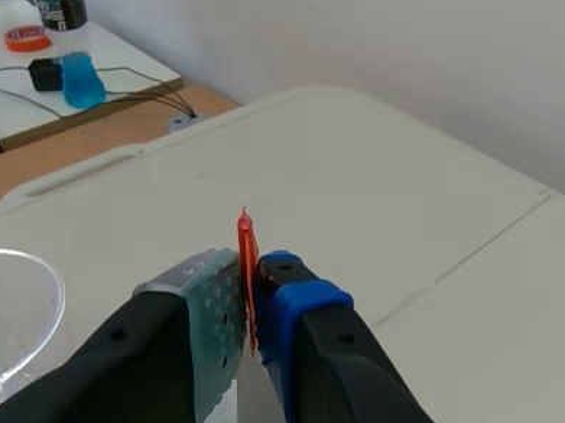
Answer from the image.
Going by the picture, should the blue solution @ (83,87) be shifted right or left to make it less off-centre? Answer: right
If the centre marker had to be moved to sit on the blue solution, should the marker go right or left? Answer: left
